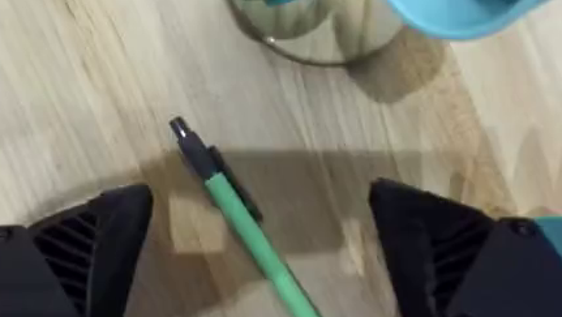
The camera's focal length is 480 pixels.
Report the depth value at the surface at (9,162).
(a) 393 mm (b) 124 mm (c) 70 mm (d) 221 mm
d

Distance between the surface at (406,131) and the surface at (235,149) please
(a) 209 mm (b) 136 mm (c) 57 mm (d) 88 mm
d

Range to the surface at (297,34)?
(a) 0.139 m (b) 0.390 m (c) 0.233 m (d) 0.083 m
c

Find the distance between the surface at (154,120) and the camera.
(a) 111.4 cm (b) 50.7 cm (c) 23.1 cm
c

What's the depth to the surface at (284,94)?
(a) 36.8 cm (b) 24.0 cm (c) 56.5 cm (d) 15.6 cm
b

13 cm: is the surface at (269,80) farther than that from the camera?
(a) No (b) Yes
b

